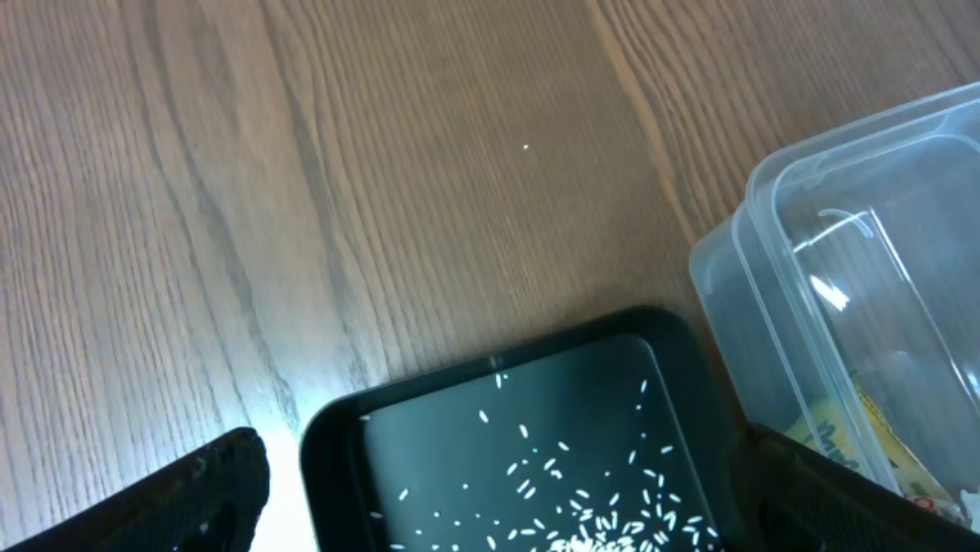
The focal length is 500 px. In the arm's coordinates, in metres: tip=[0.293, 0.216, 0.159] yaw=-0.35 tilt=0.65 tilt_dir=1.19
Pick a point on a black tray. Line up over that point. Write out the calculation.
Black tray: at (403, 437)
Spot straight below the gripper: (483, 405)
Error right in the image ≈ -0.041 m
Error up in the image ≈ -0.016 m
Image right, in the arm's axes = (cos(yaw), sin(yaw)) = (cos(-0.35), sin(-0.35)) = (0.939, -0.343)
Image up, in the arm's axes = (-sin(yaw), cos(yaw)) = (0.343, 0.939)
Move = error right · image right + error up · image up = -0.041 · (0.939, -0.343) + (-0.016) · (0.343, 0.939) = (-0.044, -0.001) m
New position = tip + move = (0.293, 0.216) + (-0.044, -0.001) = (0.249, 0.215) m
Length of the move = √((-0.044)² + (-0.001)²) = 0.044 m
Lined up to begin with (within 0.02 m)? 0.044 ≥ 0.02, so no
